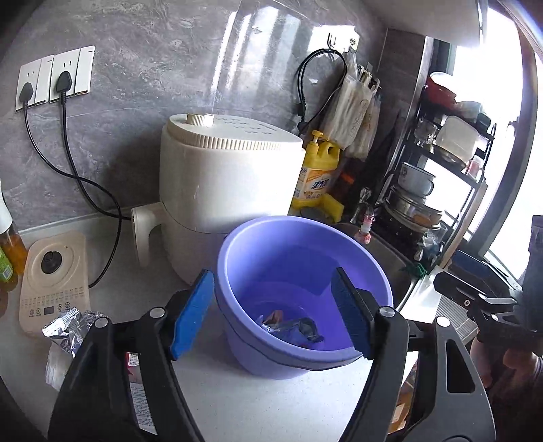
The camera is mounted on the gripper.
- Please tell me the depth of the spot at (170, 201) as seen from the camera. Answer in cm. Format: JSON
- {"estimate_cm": 26.3}
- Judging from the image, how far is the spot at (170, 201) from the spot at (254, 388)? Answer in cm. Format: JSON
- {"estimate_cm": 28.4}
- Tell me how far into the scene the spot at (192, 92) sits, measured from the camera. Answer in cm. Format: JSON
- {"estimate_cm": 33.7}
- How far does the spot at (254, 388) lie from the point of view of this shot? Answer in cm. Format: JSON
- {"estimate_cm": 21.5}
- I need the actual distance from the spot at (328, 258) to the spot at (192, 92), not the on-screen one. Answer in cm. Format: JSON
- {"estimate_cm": 39.0}
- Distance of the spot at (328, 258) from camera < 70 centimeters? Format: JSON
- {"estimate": true}
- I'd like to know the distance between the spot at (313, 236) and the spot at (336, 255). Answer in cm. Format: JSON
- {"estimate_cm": 4.4}
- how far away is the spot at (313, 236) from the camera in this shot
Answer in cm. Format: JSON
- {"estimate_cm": 29.0}
